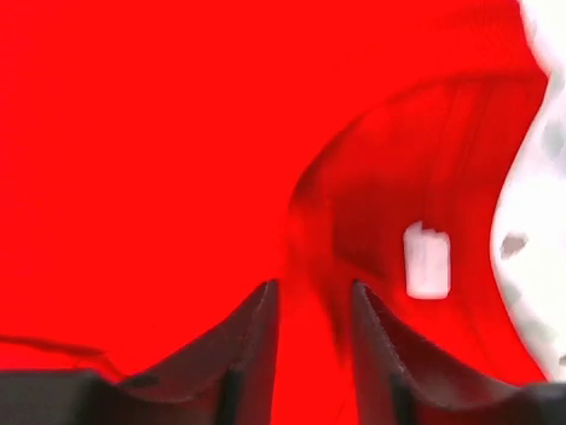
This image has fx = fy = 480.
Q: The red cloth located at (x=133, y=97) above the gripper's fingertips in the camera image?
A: Yes.
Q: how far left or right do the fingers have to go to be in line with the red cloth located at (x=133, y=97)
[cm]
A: 8.0 cm left.
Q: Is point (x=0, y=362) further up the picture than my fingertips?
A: No.
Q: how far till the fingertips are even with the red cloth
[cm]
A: Approximately 9.9 cm.
